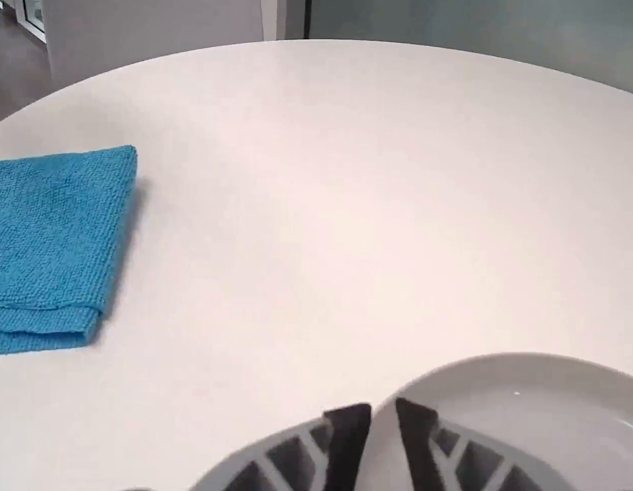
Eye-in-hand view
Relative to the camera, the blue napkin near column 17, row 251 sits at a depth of 27 centimeters.
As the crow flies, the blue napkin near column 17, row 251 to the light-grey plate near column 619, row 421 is 31 centimeters.
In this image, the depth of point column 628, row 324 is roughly 26 centimeters.
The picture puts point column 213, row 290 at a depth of 26 centimeters.
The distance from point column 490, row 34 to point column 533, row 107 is 47 centimeters.
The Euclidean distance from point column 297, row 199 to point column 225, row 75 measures 26 centimeters.
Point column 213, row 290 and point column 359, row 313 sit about 8 centimeters from each other.
